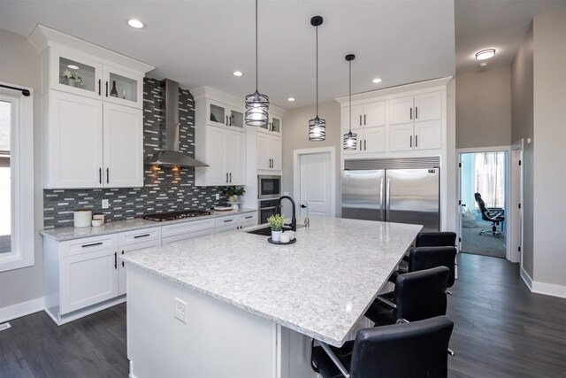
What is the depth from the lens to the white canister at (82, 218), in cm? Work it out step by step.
Edges: (73, 218), (92, 218)
Actual size across the view ≈ 20.8 cm
Apparent size = 92 − 73 = 19 px
Focal length ≈ 270 px
Distance from the camera = focal length × actual size / apparent size = 270 × 20.8 / 19 = 295.6 cm
